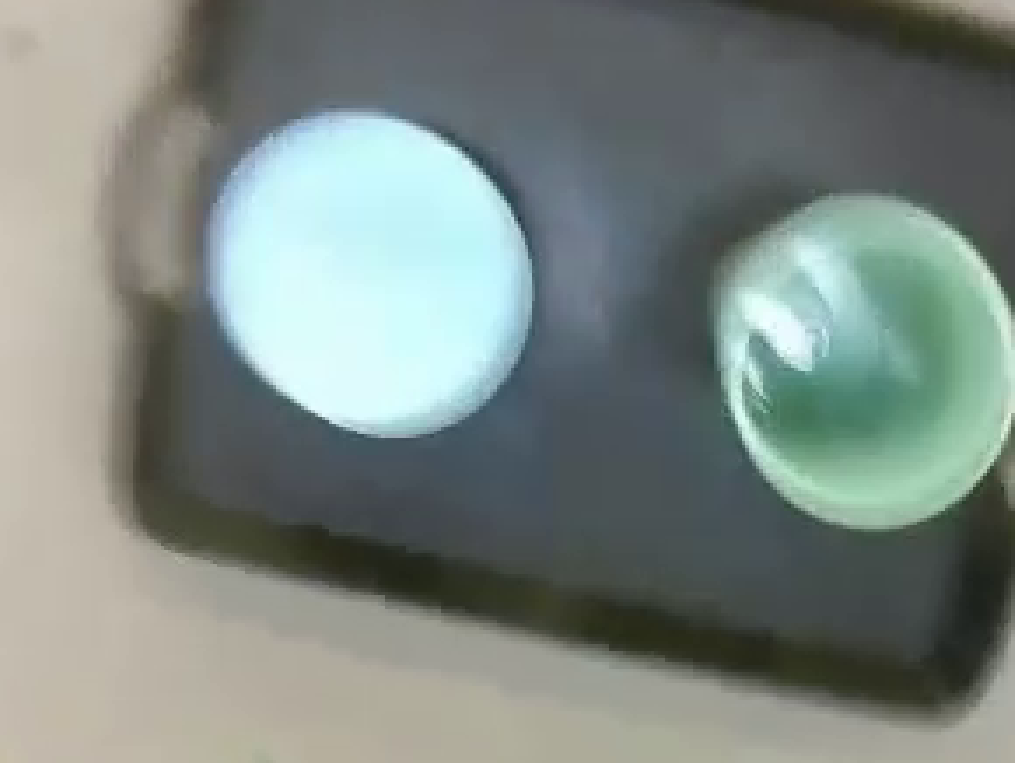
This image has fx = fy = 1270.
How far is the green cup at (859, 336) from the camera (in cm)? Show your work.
True span ≈ 9.9 cm
Edge pixels: (798, 214), (945, 508)
Span in pixels = √((945 - 798)² + (508 - 214)²) = 329 px
Depth = focal length × true span / span in pixels = 1270 × 9.9 / 329 = 38.2 cm
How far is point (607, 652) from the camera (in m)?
0.543
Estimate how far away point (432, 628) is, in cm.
55.4
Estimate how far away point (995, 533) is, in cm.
53.4
